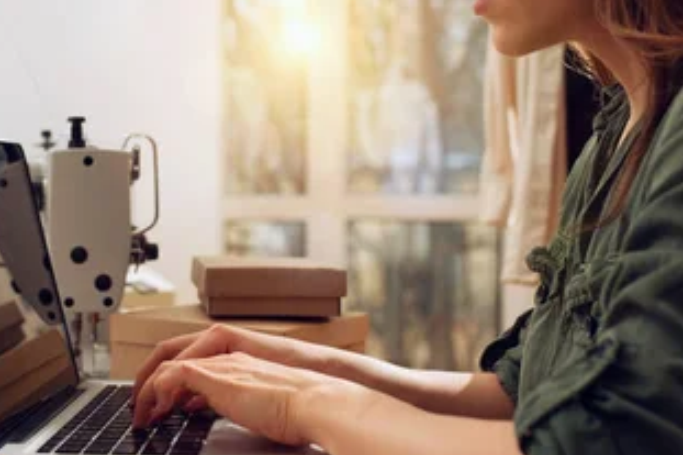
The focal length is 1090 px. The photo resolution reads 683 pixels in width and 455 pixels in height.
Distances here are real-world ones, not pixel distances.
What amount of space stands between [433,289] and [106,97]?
134 centimetres

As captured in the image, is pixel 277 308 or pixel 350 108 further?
pixel 350 108

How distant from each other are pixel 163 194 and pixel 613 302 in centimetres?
290

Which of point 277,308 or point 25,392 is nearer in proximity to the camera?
point 25,392

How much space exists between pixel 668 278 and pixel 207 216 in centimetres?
291

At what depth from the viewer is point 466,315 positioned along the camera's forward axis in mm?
3963

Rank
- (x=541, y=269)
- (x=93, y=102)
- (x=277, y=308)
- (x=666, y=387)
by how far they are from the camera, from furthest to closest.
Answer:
1. (x=93, y=102)
2. (x=277, y=308)
3. (x=541, y=269)
4. (x=666, y=387)

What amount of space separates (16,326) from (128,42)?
2.54 metres

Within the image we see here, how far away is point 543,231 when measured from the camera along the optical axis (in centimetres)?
266

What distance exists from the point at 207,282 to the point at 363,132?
2.61 m

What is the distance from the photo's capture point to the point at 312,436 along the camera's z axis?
0.84 meters

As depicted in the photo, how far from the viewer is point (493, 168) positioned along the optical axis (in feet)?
9.74

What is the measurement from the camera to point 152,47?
348 cm

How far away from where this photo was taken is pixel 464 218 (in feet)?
12.7

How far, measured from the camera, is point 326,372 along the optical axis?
1.08 meters

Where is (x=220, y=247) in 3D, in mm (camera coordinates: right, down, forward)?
(-396, 65, 3564)

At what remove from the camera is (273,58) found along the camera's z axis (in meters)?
3.76

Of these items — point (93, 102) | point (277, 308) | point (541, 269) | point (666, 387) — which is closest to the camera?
point (666, 387)

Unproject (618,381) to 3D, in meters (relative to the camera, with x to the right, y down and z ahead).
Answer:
(0.16, 0.09, 0.67)

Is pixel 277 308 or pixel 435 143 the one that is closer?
pixel 277 308

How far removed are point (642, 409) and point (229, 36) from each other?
10.6 ft

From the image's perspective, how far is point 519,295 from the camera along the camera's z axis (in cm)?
363

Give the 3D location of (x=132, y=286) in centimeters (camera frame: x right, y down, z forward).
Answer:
(-41, 12, 211)
